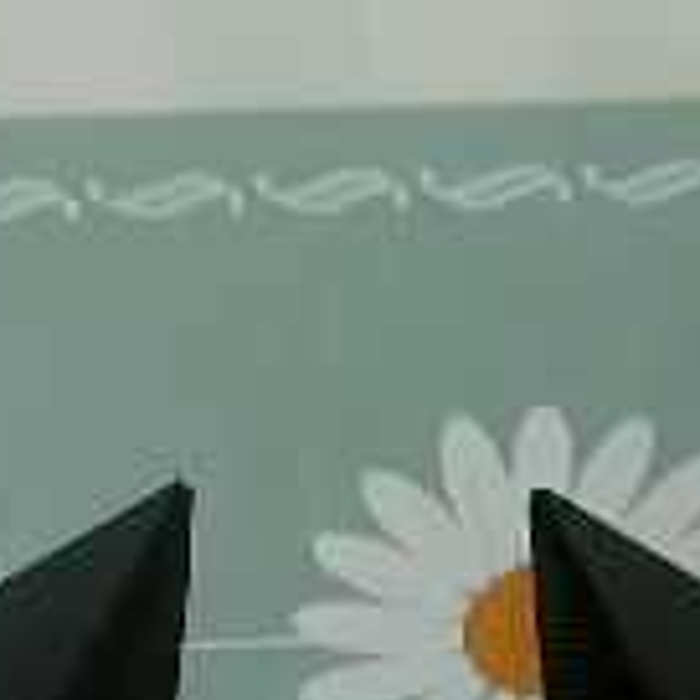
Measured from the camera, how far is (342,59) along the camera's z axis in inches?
10.08

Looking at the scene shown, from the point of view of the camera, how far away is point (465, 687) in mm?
302

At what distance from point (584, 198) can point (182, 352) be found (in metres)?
0.09

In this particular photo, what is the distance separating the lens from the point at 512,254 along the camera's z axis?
0.882ft

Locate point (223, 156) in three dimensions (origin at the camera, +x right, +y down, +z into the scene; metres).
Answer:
(-0.027, -0.041, 0.262)

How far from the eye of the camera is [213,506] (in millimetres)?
286

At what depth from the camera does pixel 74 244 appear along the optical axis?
0.876 feet

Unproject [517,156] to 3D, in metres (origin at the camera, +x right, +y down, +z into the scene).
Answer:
(0.036, -0.041, 0.263)

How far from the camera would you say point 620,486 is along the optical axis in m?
0.29

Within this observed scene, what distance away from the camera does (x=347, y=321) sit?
0.895ft

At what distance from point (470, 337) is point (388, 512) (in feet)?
0.15

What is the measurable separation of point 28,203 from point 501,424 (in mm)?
115

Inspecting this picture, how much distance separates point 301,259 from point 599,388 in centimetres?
7.3

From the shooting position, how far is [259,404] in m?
0.28

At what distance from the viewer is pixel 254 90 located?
25.8 centimetres

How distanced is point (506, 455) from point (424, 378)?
1.06 inches

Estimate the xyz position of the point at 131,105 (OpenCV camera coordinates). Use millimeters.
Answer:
(-46, -51, 259)
